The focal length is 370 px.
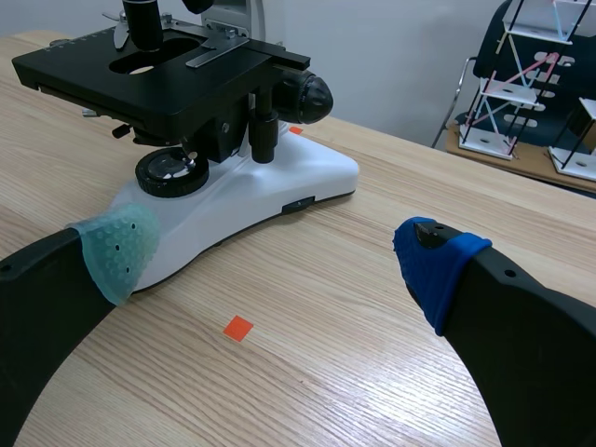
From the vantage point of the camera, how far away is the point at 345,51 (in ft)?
4.44

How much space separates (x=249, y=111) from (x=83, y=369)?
9.94 inches

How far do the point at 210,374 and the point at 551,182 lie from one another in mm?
1129

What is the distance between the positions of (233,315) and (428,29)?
50.70 inches

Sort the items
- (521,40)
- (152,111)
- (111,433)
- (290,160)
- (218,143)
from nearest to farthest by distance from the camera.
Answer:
(152,111) < (111,433) < (218,143) < (290,160) < (521,40)

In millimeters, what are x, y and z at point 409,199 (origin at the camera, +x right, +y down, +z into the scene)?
(133, -28, 463)

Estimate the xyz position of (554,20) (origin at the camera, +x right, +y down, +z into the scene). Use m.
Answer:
(0.651, -0.522, 0.935)

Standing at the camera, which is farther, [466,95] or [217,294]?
[466,95]

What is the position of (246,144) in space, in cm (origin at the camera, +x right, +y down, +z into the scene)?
(-5.8, -7.7, 36.5)

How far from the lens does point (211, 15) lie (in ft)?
1.00

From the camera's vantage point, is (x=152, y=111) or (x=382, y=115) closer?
(x=152, y=111)

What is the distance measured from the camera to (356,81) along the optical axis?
4.628 ft

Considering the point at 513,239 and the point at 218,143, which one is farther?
the point at 513,239

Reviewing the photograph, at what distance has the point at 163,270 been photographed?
1.044ft

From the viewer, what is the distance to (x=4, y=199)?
401 mm

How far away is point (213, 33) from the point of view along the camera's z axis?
297mm

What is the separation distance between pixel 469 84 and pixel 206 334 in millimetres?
1356

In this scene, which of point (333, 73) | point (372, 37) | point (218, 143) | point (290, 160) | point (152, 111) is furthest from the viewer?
point (333, 73)

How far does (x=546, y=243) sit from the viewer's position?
1.392 ft

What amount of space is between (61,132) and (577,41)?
130.8 centimetres

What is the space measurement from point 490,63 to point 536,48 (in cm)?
12.3

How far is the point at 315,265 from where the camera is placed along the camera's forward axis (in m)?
0.37

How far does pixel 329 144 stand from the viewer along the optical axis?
545 mm
